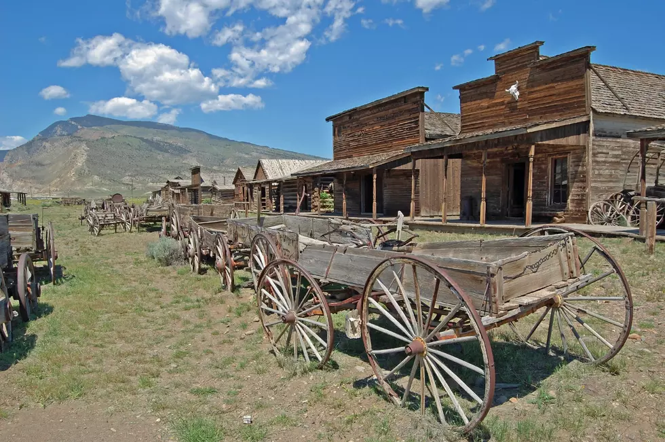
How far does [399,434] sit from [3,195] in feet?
146

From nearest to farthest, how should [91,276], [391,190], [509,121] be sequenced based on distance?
[91,276], [509,121], [391,190]

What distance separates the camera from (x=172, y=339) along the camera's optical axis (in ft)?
19.2

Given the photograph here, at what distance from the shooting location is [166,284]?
9039 mm

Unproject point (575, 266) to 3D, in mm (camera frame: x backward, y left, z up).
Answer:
(-3859, -2224, -416)

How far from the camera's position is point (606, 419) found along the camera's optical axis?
3.36 meters

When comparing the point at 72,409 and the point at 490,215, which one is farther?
the point at 490,215

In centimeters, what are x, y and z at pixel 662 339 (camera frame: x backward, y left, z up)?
(-496, -388, -140)

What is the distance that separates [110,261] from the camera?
11.7 metres

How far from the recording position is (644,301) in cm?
626

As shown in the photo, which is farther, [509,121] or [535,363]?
[509,121]

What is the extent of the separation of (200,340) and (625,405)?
484 centimetres

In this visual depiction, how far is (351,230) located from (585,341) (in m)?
3.26

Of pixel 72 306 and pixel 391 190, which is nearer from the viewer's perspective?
pixel 72 306

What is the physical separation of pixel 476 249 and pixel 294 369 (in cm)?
235

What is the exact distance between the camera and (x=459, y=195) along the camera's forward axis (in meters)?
20.1

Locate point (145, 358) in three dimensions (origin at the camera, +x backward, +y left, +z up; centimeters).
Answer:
(-510, 226, -166)

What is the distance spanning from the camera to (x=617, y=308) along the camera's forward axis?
6242mm

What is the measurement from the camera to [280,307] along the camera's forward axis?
4.85 m

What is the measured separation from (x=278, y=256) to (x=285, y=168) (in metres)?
30.0

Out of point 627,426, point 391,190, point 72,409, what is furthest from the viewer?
point 391,190

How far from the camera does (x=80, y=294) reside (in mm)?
7887

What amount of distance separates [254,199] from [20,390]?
3203cm
